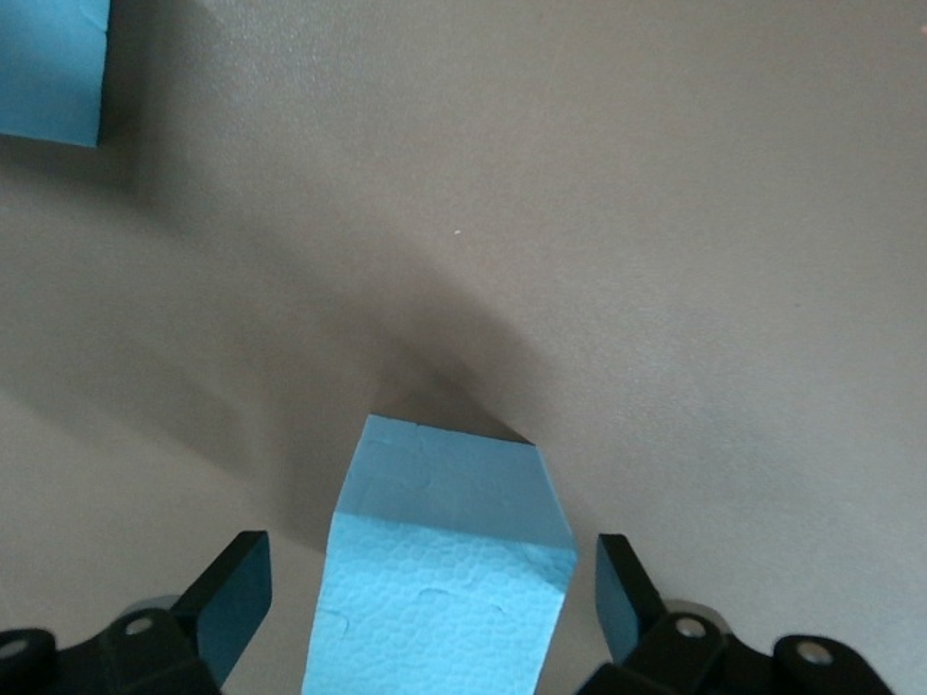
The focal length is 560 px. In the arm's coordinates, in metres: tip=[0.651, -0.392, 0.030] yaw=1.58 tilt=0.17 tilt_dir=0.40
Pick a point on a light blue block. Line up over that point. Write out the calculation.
Light blue block: pixel (452, 558)
Going straight down, the gripper lands at: (432, 565)
Offset right in the image ≈ 0.005 m
Offset up in the image ≈ 0.023 m
Image right, in the arm's axes = (cos(yaw), sin(yaw)) = (cos(1.58), sin(1.58)) = (-0.009, 1.000)
Image up, in the arm's axes = (-sin(yaw), cos(yaw)) = (-1.000, -0.009)
Move = offset right × image right + offset up × image up = 0.005 × (-0.009, 1.000) + 0.023 × (-1.000, -0.009) = (-0.023, 0.005) m
New position = tip + move = (0.651, -0.392) + (-0.023, 0.005) = (0.628, -0.387) m
Length of the move = √((-0.023)² + 0.005²) = 0.024 m
Lined up before moving (within 0.02 m)? 0.024 ≥ 0.02, so no
